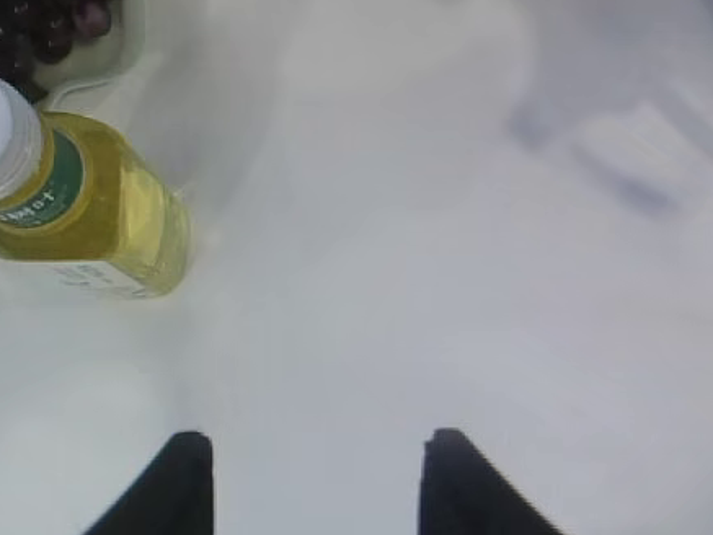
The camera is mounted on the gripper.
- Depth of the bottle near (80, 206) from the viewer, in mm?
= 300
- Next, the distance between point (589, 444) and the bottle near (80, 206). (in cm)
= 28.3
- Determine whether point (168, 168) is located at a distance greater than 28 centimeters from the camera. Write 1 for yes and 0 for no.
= 1
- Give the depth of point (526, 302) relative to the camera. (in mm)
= 438
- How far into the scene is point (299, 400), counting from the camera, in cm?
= 43.0
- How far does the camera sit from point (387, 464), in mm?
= 425
